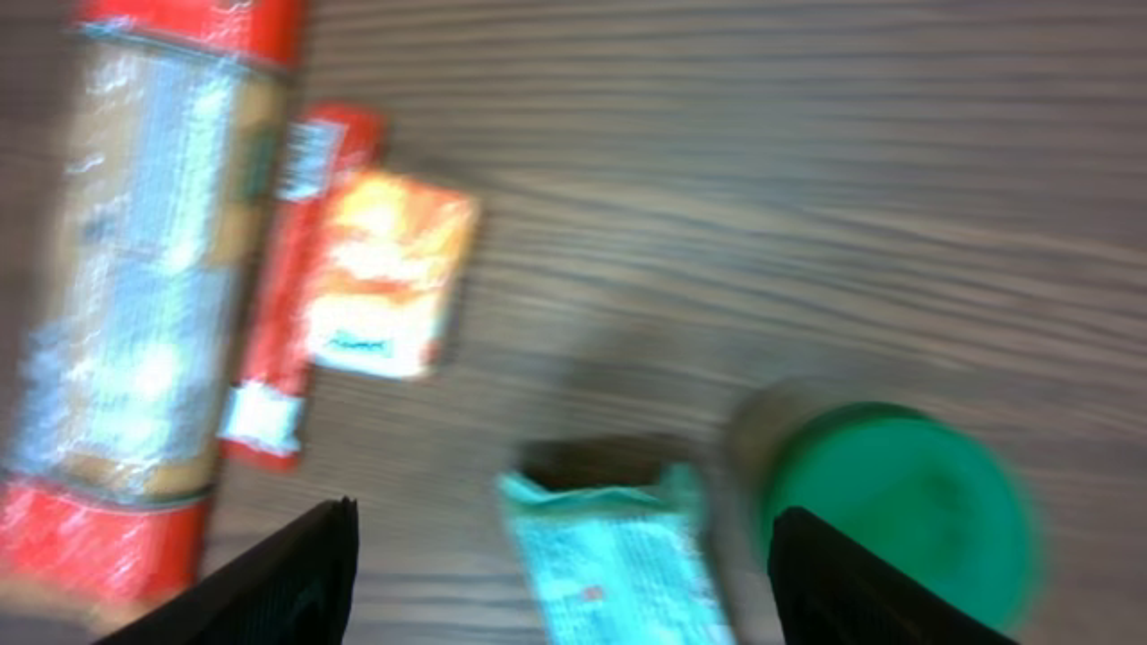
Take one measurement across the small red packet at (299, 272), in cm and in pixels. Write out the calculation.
Actual size ≈ 15.8 cm
Opposite edges: (250, 462), (343, 105)
Size in pixels = sqrt((343 - 250)^2 + (462 - 105)^2) = 369 px
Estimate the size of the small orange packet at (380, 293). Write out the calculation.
Actual size ≈ 7.7 cm
Opposite edges: (358, 372), (413, 177)
Size in pixels = sqrt((413 - 358)^2 + (372 - 177)^2) = 203 px
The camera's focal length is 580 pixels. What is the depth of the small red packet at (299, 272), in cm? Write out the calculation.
Depth = focal length * actual size / size in pixels = 580 * 15.8 / 369 = 24.8 cm
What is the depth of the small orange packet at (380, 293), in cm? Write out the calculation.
Depth = focal length * actual size / size in pixels = 580 * 7.7 / 203 = 22.0 cm
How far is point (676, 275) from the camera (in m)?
0.232
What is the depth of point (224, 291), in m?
0.235
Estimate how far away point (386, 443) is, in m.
0.248
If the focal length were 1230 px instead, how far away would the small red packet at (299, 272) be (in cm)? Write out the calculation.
Depth = focal length * actual size / size in pixels = 1230 * 15.8 / 369 = 52.7 cm
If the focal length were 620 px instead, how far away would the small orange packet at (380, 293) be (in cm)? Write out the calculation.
Depth = focal length * actual size / size in pixels = 620 * 7.7 / 203 = 23.5 cm
